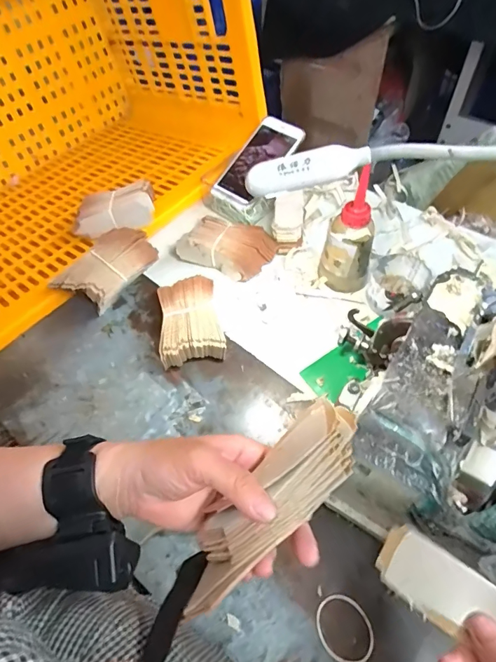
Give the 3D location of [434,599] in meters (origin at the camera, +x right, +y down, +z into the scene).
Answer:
(0.112, 0.162, 0.252)

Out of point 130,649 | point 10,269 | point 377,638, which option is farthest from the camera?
point 10,269

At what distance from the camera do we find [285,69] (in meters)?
1.597

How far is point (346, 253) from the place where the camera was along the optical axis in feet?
1.676

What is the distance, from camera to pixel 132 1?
70.2cm

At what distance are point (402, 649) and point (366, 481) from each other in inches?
6.02

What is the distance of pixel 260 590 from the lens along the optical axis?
0.384 meters

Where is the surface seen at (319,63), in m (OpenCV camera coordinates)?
(0.257, -0.957, 1.497)

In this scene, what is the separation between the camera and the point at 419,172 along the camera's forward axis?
0.907 metres

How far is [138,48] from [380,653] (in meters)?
0.950

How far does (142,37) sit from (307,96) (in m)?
0.922

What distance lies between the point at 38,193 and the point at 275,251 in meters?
0.447

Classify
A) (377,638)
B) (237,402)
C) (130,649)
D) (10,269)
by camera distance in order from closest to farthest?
(130,649) < (377,638) < (237,402) < (10,269)

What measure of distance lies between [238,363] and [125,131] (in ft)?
1.960

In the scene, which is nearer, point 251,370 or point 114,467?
point 114,467

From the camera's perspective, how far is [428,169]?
90.4 centimetres

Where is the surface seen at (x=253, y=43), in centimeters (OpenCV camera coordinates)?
(0.9, -41.7, 60.8)

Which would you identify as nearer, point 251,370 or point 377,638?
point 377,638

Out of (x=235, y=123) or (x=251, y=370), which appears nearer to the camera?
(x=251, y=370)

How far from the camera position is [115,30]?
0.766 metres

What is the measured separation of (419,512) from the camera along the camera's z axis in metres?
0.320

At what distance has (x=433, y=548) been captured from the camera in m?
0.262

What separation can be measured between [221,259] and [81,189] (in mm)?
315
